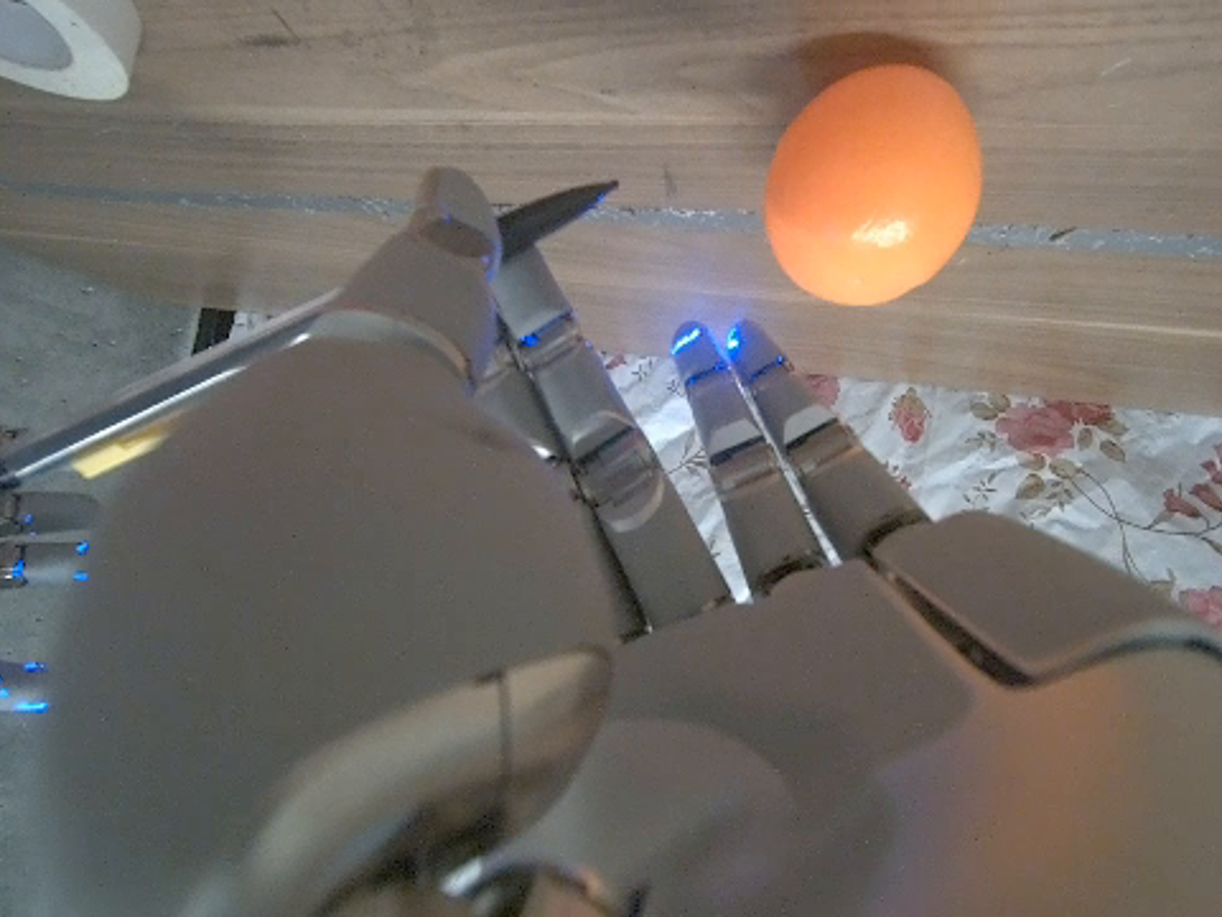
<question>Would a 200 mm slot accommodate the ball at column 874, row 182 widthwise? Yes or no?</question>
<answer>Yes</answer>
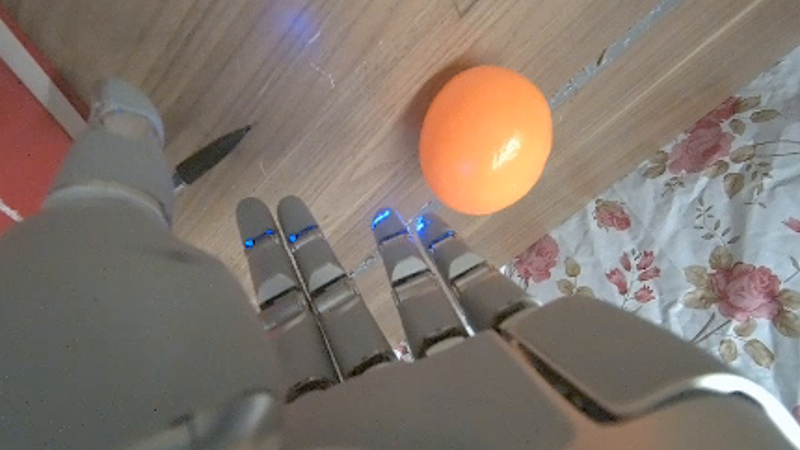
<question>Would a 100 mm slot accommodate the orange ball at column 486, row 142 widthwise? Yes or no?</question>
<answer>Yes</answer>
